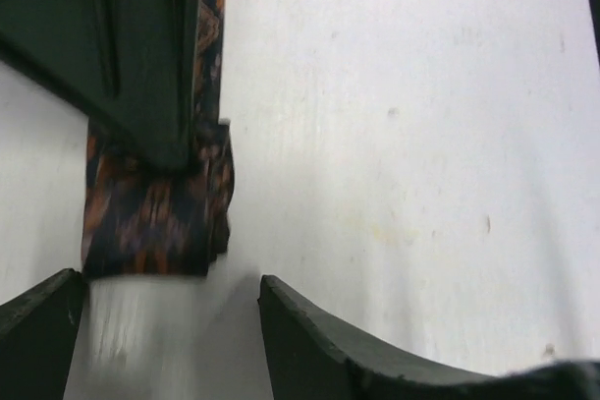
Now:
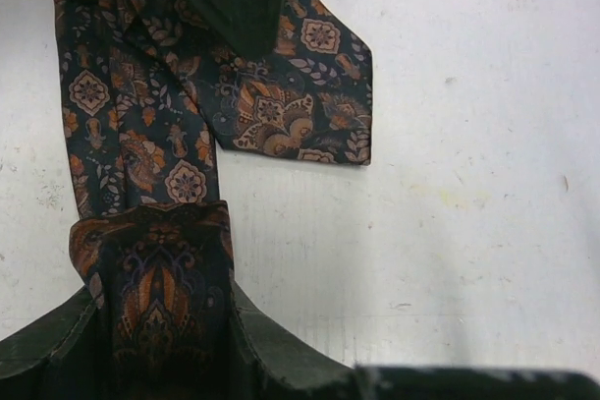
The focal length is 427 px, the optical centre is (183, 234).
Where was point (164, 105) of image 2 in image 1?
moved
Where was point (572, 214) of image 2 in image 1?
[491, 254]
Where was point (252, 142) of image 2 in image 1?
moved
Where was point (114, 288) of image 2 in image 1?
on the gripper
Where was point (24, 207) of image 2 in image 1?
out of view
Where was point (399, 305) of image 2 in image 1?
hidden
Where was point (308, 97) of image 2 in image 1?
moved
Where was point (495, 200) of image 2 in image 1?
[423, 236]
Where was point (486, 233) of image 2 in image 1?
[412, 269]
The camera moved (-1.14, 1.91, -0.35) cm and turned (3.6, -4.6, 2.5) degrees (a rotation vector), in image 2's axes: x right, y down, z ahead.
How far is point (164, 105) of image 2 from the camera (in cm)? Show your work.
Same point in image 1: it moved, so can't triangulate
Estimated depth ≈ 16.7 cm
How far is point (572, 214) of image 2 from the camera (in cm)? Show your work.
Same point in image 1: (491, 254)
Lens distortion: too large to triangulate
Estimated depth ≈ 15.3 cm
